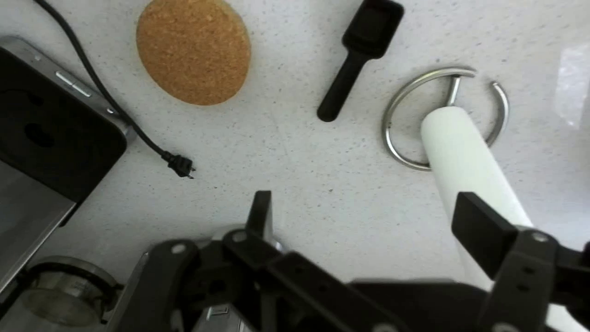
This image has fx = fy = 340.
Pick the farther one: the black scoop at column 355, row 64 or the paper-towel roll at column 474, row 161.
The black scoop
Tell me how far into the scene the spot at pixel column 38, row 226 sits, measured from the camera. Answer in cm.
45.2 cm
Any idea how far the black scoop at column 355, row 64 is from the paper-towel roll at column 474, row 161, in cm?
14.8 cm
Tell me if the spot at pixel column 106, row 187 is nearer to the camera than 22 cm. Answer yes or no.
No
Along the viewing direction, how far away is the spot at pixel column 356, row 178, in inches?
18.4 in
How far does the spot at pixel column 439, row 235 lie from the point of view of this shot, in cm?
52.5 cm
